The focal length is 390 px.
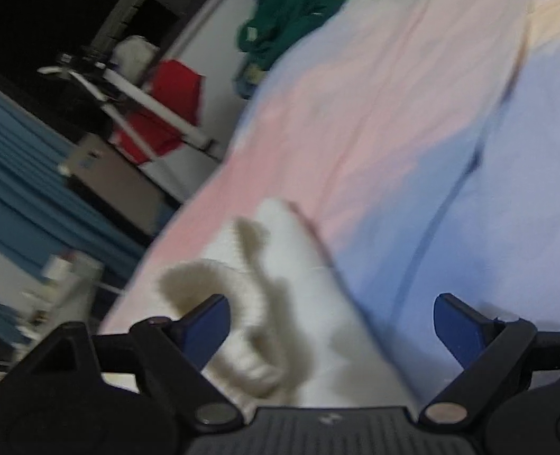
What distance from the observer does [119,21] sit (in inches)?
67.51

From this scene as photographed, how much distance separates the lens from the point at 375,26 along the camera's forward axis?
456mm

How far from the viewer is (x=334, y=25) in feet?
1.73

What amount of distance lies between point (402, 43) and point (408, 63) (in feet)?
0.15

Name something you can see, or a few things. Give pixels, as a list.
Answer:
- white garment (283, 302)

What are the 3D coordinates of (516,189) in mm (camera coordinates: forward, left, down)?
(198, -136, -21)

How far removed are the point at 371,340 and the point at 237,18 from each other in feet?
5.53

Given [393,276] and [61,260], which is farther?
[61,260]

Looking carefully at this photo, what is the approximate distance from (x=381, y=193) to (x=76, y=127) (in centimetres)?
214.1

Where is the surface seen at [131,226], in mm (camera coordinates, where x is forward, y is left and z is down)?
(1134, 448, -1)

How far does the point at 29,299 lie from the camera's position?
172.2 centimetres

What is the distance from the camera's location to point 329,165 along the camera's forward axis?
0.38 metres

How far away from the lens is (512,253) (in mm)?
182

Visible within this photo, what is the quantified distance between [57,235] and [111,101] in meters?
1.07

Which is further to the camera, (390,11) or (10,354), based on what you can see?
(10,354)

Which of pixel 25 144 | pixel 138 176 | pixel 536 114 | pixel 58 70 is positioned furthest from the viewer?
pixel 25 144

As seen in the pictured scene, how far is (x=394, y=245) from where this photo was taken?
10.22 inches

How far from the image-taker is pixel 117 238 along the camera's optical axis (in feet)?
6.49
